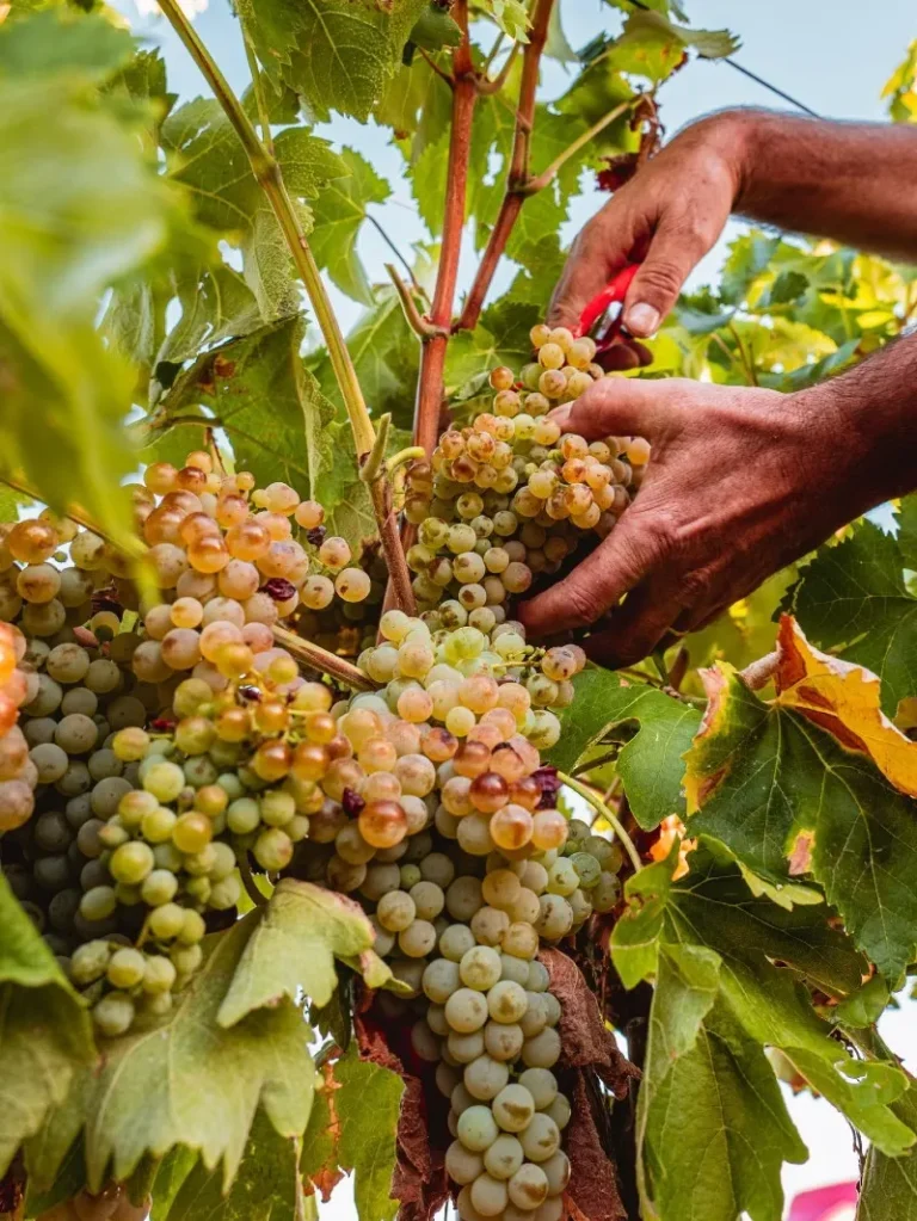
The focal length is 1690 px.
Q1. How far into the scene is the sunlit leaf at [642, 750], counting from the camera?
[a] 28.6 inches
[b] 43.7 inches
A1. [a]

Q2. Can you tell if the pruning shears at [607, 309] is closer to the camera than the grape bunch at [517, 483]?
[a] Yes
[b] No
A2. [b]

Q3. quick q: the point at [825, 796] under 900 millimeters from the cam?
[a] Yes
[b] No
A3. [a]

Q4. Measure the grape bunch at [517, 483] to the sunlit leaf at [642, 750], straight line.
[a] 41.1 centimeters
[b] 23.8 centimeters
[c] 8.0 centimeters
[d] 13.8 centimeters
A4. [d]

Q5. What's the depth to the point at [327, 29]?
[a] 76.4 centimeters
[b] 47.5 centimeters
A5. [a]

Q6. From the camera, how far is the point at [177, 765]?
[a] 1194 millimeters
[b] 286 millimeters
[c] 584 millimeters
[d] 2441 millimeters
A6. [c]

